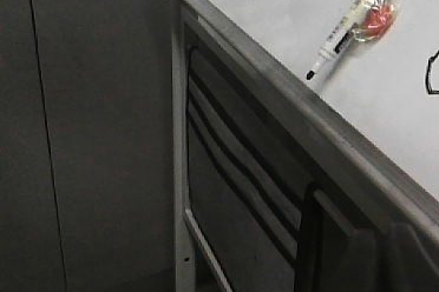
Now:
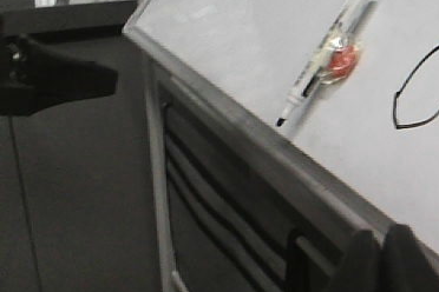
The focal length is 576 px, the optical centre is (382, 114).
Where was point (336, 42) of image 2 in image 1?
[373, 0]
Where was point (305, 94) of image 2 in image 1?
[336, 50]
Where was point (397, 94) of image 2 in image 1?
[431, 59]
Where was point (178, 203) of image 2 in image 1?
[197, 143]
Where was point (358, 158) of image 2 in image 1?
[386, 119]
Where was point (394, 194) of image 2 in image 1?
[421, 159]
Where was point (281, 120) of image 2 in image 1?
[311, 73]
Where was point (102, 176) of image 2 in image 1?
[122, 110]
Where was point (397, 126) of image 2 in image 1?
[429, 91]
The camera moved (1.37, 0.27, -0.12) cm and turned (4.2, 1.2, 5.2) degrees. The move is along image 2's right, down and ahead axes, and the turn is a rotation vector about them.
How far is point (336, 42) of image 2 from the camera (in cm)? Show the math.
Same point in image 1: (373, 0)
Lens distortion: small
With the camera's turn undone = (373, 0) rotated by (-4.2, -1.2, -5.2) degrees = (353, 45)
Parallax in x = 353 - 336 = 17 px
Pixels from centre = 353 - 382 = -29 px
Depth = (focal length * move right - pixels from centre * move ahead) / parallax = (576 * 1.37 - (-29) * (-0.12)) / 17 = (789.12 - 3.48) / 17 = 785.64 / 17 = 46.2 cm
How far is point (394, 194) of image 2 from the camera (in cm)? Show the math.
Same point in image 1: (421, 159)
Lens distortion: small
With the camera's turn undone = (421, 159) rotated by (-4.2, -1.2, -5.2) degrees = (415, 198)
Parallax in x = 415 - 394 = 21 px
Pixels from centre = 415 - 382 = 33 px
Depth = (focal length * move right - pixels from centre * move ahead) / parallax = (576 * 1.37 - 33 * (-0.12)) / 21 = (789.12 - (-3.96)) / 21 = 793.08 / 21 = 37.8 cm
